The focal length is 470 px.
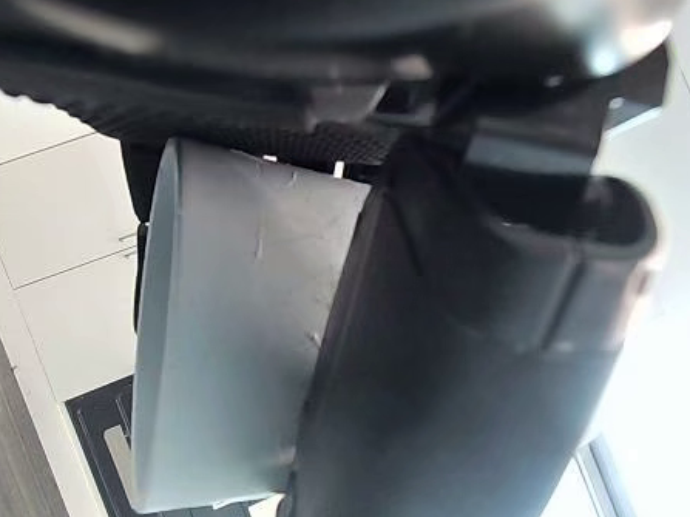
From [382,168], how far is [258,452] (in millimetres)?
62

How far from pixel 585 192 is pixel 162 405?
0.256ft

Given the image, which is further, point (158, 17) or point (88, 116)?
point (88, 116)

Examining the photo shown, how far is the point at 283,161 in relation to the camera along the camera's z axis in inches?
4.09

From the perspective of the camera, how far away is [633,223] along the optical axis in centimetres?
5.9

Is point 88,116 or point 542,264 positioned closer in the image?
point 542,264

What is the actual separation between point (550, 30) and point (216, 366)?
7.4cm

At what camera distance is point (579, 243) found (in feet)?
0.171

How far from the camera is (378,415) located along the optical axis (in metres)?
0.062

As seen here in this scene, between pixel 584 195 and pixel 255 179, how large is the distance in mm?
62

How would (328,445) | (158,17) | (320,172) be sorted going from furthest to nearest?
1. (320,172)
2. (328,445)
3. (158,17)

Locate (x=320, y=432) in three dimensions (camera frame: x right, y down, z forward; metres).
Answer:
(-0.004, 0.027, 0.071)

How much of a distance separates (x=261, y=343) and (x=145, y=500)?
0.136 feet

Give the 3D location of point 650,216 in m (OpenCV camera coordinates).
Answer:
(0.037, -0.005, 0.059)

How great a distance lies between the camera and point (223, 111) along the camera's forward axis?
0.191 ft

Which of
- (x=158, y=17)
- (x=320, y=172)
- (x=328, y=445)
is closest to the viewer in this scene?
(x=158, y=17)

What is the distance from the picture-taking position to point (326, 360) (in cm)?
7.1

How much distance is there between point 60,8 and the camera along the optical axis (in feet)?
0.146

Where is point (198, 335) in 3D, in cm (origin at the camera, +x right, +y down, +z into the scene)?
(-2.8, 1.5, 8.6)

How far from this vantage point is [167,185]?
101mm

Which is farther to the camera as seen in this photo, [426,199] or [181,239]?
[181,239]

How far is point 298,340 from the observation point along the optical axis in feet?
0.297

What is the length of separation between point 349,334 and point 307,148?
47mm
